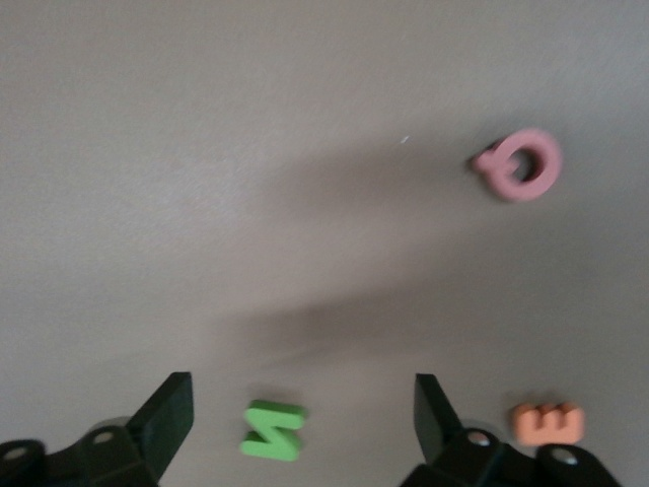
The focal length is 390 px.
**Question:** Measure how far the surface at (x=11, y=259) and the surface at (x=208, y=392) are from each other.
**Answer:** 5.1 inches.

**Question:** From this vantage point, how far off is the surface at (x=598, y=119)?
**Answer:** 7.6 inches.

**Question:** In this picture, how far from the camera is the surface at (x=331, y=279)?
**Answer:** 8.3 inches.

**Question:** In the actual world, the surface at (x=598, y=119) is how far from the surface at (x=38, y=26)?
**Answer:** 11.0 inches.

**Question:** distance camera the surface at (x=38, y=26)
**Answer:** 7.5 inches.

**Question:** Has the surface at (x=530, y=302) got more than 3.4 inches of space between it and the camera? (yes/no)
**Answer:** Yes.

